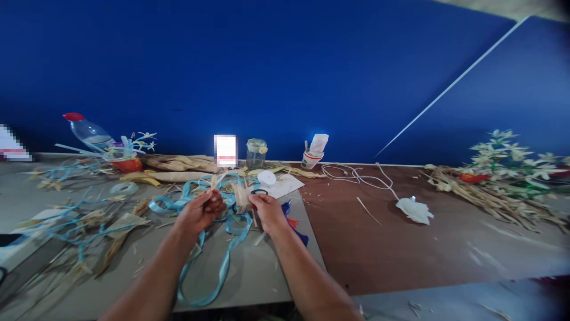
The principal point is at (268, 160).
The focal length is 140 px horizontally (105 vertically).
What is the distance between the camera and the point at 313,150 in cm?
52.8

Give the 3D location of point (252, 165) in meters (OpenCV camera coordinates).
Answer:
(-0.065, 0.027, 0.564)

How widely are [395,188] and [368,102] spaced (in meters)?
0.478

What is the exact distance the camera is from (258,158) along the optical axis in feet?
1.690

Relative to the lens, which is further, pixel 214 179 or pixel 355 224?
pixel 355 224

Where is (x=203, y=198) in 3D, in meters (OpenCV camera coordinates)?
(-0.139, 0.107, 0.303)

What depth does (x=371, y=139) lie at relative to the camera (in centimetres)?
62.0

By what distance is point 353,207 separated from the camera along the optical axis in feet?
1.465

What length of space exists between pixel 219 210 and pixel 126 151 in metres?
0.345

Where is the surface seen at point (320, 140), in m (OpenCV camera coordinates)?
(0.179, -0.092, 0.493)

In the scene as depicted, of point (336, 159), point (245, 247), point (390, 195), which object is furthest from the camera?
point (336, 159)

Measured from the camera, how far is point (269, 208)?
28.7 centimetres

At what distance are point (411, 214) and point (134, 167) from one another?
897 millimetres

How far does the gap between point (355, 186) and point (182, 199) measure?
57.6 centimetres

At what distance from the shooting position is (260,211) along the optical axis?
0.955 ft

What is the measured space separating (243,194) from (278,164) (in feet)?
0.887

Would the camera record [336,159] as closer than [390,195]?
No

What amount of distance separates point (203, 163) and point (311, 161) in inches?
15.72

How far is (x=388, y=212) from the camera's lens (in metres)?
0.445

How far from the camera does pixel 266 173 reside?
0.483 metres

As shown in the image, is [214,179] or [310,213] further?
[310,213]

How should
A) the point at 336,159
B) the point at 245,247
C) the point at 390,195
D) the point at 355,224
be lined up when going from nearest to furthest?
1. the point at 245,247
2. the point at 355,224
3. the point at 390,195
4. the point at 336,159

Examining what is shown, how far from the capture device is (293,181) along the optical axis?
51.7 cm
